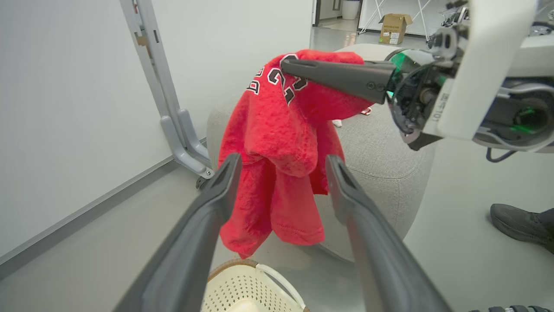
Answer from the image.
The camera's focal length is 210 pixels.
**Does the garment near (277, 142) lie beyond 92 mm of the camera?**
Yep.

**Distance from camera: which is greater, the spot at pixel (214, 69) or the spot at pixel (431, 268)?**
spot at pixel (214, 69)

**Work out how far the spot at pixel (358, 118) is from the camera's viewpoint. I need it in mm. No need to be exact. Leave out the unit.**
463

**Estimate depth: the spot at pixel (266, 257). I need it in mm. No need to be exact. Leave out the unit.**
578

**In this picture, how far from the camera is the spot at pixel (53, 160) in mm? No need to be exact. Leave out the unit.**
518

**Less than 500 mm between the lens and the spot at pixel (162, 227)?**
Nope.

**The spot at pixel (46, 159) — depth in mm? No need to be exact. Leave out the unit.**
505

